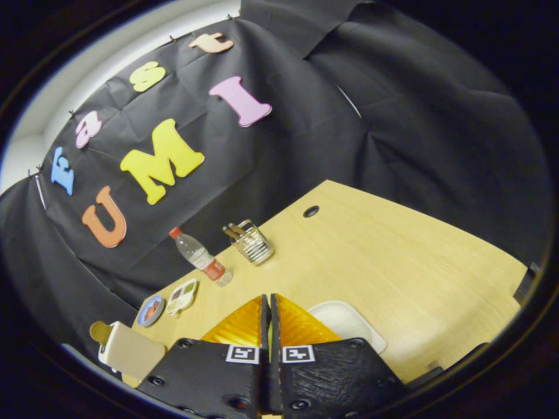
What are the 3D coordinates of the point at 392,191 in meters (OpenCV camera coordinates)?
(0.612, -0.117, 0.884)

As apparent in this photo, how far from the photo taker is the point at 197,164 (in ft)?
2.463

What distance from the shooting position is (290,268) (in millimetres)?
416

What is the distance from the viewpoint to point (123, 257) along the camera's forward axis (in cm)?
71.5

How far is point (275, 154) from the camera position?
2.646ft

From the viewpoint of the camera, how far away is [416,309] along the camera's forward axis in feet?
0.521

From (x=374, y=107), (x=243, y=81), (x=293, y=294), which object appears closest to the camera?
(x=293, y=294)

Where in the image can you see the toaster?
[130,351]

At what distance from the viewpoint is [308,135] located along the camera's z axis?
2.609 ft

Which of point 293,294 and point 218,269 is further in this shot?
point 218,269

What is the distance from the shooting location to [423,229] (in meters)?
0.269

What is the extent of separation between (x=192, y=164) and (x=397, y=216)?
793 millimetres

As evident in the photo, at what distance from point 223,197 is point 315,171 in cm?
44.6

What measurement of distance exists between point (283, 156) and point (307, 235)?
0.481 metres

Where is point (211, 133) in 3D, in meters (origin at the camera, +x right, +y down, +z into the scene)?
(-0.301, -0.387, 0.727)

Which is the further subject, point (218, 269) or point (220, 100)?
point (220, 100)

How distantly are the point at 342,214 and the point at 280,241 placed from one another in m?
0.204

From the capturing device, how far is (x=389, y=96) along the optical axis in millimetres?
463
